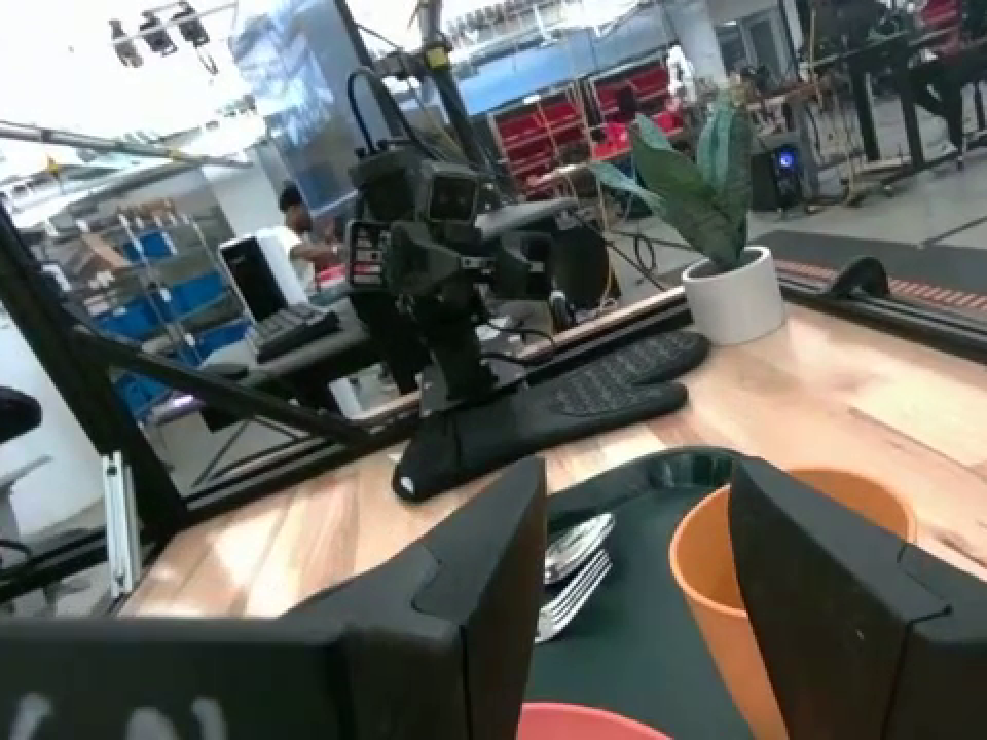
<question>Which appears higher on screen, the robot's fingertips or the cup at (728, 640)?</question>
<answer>the robot's fingertips</answer>
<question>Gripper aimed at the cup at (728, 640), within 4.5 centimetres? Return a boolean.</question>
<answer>false</answer>
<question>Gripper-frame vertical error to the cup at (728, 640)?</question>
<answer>10.2 centimetres down</answer>
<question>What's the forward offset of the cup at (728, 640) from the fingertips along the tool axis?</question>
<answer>approx. 7.9 centimetres</answer>
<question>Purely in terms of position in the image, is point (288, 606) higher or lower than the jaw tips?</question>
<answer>lower</answer>
